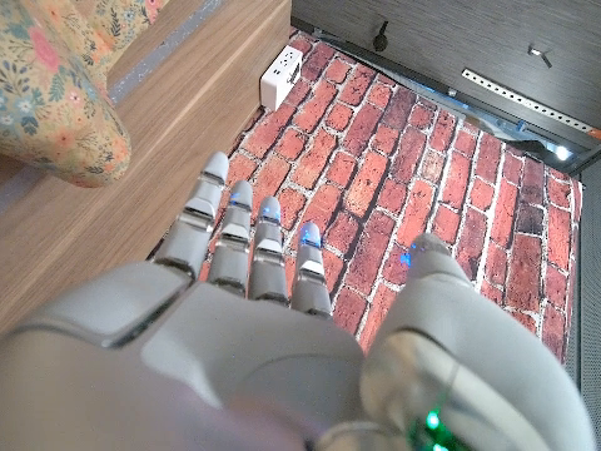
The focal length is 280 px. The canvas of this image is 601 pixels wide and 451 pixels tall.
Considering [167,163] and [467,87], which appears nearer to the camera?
[167,163]

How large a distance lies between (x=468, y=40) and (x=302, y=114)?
1376mm

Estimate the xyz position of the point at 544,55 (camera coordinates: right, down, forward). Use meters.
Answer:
(1.234, -0.792, 1.437)

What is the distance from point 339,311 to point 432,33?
169.4 cm

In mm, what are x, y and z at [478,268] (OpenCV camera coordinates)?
(404, 91, 627)

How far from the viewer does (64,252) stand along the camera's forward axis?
0.36 m

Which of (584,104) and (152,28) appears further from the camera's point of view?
(584,104)

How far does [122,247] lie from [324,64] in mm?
708

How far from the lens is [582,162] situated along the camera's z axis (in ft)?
5.56

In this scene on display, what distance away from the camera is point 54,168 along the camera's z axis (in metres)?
0.23

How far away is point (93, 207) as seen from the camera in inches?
14.54

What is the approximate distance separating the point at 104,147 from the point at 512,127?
7.222 ft

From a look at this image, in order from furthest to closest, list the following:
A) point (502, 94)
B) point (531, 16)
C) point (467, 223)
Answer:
point (502, 94) → point (531, 16) → point (467, 223)

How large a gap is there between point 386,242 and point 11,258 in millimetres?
591

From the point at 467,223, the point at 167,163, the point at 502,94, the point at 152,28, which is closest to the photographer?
the point at 152,28

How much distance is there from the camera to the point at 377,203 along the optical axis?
65.4 cm

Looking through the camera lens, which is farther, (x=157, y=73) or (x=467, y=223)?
(x=467, y=223)

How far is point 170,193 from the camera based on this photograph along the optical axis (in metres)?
0.52

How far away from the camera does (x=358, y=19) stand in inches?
67.15

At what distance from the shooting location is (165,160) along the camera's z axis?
0.47m

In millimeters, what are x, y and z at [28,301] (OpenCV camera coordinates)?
(-329, 85, 334)

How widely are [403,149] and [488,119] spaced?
1480mm

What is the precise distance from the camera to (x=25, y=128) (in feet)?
0.63
